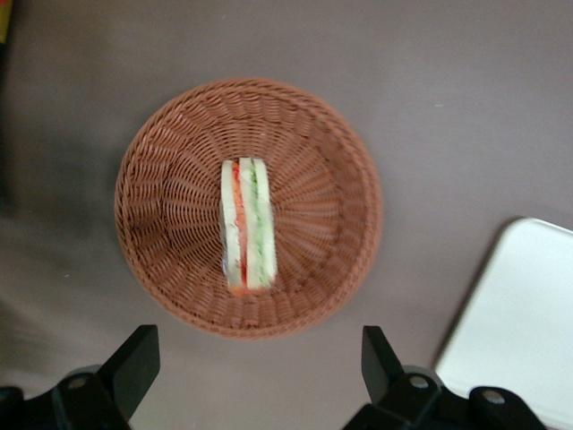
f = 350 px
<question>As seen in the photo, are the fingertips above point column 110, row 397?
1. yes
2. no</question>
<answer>1</answer>
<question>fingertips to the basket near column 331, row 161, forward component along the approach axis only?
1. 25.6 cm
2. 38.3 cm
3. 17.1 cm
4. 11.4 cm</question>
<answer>1</answer>
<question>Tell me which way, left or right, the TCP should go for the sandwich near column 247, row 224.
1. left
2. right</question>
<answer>1</answer>
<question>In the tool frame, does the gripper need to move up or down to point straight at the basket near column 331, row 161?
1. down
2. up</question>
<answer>2</answer>
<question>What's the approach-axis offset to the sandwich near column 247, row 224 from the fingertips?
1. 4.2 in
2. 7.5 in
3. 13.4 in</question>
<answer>2</answer>
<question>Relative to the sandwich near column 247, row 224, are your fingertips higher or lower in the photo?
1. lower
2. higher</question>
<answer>1</answer>
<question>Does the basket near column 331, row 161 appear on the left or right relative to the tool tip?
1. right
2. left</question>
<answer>1</answer>
